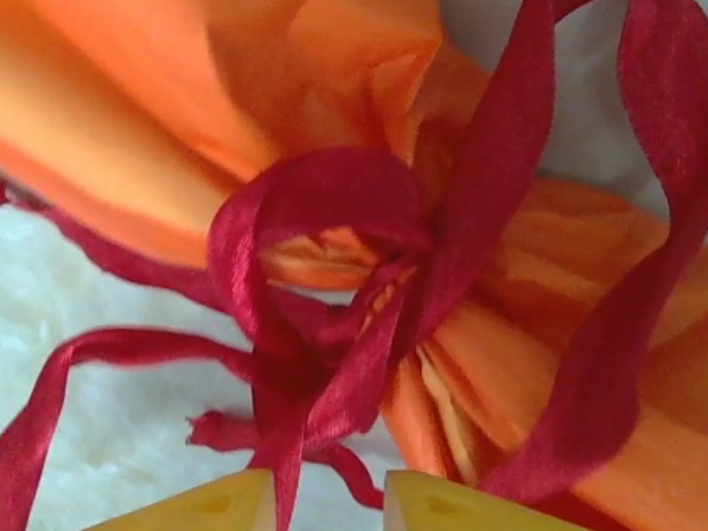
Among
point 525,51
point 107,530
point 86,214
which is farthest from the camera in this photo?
point 86,214

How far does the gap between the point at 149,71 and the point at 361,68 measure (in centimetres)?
3.6

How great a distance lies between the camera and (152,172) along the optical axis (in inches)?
4.72

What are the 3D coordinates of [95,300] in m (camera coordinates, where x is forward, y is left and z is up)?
(0.261, 0.103, -0.014)

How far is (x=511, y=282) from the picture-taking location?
0.402 ft

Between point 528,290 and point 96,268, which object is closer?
point 528,290

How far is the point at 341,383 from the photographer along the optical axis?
0.13 meters

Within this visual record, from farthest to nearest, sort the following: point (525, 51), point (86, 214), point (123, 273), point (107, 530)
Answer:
point (123, 273) → point (86, 214) → point (525, 51) → point (107, 530)

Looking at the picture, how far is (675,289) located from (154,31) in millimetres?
96

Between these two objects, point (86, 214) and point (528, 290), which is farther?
point (86, 214)

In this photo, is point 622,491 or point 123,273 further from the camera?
point 123,273

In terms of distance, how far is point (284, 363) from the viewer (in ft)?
0.48

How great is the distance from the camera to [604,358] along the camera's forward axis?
0.11 meters

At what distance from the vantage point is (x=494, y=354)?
11.7 centimetres

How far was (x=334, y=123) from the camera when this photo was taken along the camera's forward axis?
4.60 inches

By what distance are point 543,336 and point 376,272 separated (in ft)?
0.11

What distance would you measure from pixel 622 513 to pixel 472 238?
0.05m

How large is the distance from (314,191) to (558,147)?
67 mm

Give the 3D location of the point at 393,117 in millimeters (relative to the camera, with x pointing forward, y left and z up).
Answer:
(118, -7, 26)

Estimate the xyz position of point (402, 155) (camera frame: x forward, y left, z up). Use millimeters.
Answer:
(117, -8, 19)

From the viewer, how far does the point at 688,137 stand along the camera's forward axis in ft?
0.37

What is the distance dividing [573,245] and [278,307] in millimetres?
62

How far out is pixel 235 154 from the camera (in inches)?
4.32
